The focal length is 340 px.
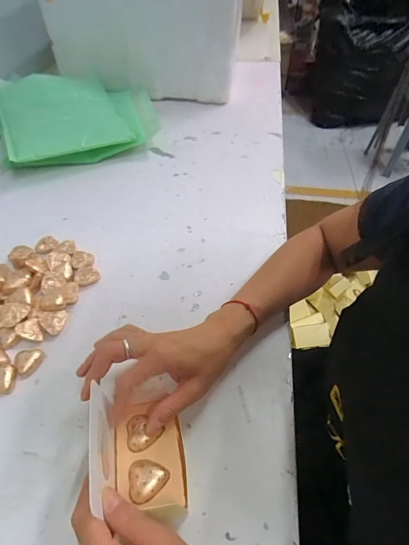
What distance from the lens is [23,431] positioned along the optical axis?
13.69 inches

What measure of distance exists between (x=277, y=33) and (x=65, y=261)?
1.429 m

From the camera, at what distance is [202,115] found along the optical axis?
2.752 ft

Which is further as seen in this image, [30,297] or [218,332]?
[30,297]

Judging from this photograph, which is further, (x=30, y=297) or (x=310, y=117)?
(x=310, y=117)

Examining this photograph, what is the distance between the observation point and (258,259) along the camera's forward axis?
1.668 ft

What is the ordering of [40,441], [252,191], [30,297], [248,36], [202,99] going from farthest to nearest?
[248,36]
[202,99]
[252,191]
[30,297]
[40,441]

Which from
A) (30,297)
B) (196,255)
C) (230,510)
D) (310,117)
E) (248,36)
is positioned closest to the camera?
(230,510)

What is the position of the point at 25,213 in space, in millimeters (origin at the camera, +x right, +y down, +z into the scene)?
(-302, -100, 569)

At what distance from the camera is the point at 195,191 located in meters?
0.634

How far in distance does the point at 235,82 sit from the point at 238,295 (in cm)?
78.9

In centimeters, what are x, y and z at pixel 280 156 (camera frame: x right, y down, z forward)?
(16.1, -24.3, 70.9)

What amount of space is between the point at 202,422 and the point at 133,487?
0.093 m

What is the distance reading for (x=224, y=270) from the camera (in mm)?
493

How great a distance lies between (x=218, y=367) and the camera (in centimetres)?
32.9

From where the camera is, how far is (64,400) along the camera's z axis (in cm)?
37.0

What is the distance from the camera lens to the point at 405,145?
2019 mm

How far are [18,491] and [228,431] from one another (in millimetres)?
204

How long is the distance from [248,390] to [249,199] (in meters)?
0.358

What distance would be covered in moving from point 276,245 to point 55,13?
79.3 cm

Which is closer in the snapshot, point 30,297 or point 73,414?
point 73,414

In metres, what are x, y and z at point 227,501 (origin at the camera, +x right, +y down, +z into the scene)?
(0.021, 0.210, 0.310)

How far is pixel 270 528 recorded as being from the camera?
29.5 cm
